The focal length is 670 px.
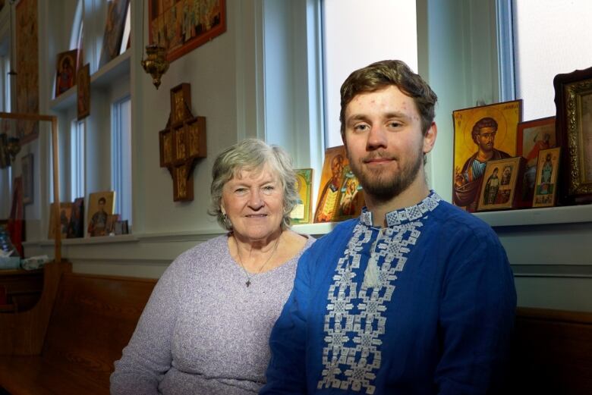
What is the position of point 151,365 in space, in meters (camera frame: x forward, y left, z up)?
(2.56, 0.55, -0.64)

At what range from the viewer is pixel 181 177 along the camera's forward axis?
3.93 metres

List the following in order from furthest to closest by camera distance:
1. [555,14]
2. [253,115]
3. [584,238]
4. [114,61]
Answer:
1. [114,61]
2. [253,115]
3. [555,14]
4. [584,238]

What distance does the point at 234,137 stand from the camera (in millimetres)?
3473

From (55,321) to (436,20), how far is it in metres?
3.67

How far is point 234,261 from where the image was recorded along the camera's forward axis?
262 centimetres

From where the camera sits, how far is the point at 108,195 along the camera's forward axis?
18.0ft

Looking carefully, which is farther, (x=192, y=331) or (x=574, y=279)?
(x=192, y=331)

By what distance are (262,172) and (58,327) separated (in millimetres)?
2867

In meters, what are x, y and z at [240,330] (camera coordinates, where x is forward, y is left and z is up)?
(2.45, 0.20, -0.48)

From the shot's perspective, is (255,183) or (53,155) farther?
(53,155)

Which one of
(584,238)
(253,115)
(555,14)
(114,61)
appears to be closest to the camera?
(584,238)

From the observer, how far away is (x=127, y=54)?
4766 millimetres

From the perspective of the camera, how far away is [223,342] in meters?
2.44

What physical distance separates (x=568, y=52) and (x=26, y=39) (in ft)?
21.4

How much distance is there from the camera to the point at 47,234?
649 centimetres

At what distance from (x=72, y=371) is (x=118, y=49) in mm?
2559

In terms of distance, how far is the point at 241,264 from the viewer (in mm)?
2619

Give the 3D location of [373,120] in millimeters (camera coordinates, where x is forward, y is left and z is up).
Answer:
(1830, -211, 208)

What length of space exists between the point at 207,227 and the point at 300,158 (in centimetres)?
72

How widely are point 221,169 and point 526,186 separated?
3.76 ft

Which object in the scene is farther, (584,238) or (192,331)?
(192,331)

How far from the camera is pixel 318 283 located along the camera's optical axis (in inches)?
78.4
